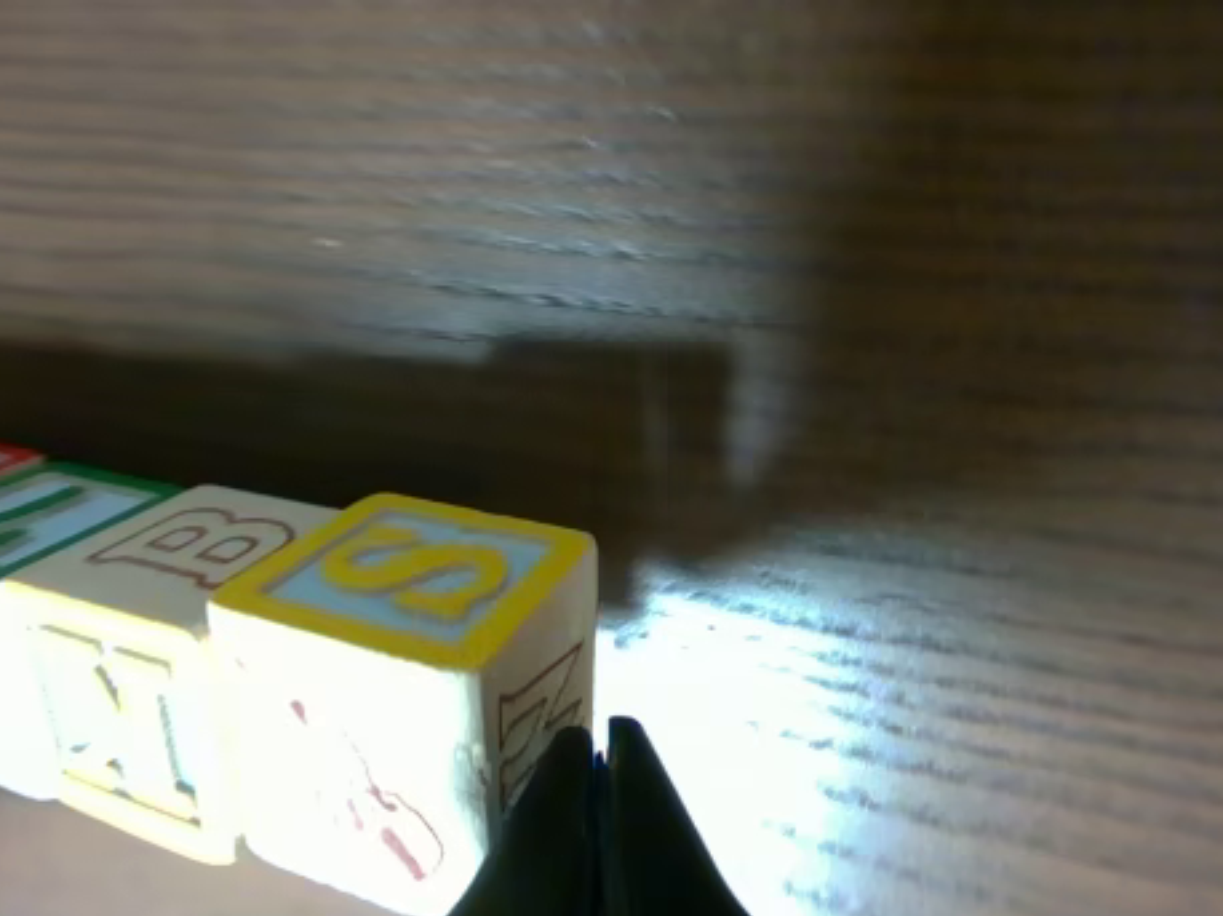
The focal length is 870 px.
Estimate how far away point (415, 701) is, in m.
0.079
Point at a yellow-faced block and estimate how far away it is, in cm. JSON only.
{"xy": [407, 628], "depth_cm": 8.3}
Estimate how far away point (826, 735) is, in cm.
11.4
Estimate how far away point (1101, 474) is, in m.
0.093
